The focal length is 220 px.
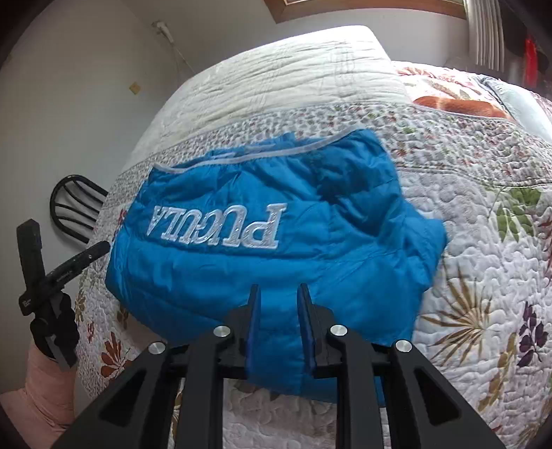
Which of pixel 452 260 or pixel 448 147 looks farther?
pixel 448 147

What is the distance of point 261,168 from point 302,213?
89 millimetres

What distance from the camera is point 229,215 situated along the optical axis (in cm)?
23.5

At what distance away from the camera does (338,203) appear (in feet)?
0.633

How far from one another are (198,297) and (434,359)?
237 mm

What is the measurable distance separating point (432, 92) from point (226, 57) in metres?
1.480

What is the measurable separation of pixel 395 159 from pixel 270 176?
16.2 cm

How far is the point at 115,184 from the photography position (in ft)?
2.166

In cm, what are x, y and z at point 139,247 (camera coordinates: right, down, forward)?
(-20.7, 3.2, 28.0)

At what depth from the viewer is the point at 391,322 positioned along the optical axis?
0.124 meters

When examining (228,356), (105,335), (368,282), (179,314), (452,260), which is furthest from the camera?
(105,335)

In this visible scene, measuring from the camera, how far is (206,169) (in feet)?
0.984

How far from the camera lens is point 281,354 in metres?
0.143

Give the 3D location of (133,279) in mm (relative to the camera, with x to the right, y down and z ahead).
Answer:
(-204, 76, 253)

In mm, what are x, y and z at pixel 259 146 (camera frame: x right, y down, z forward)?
(-24, -114, 302)

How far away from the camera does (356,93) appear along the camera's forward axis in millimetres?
327

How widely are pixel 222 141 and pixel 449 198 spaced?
1.320ft

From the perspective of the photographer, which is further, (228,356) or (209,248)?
(209,248)

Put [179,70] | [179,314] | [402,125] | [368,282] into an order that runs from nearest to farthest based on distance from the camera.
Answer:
[368,282] < [179,314] < [402,125] < [179,70]

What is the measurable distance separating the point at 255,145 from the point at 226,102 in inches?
12.35

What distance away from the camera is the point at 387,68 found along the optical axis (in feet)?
1.126

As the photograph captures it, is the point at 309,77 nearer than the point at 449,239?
No

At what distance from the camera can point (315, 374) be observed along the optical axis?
0.061 metres
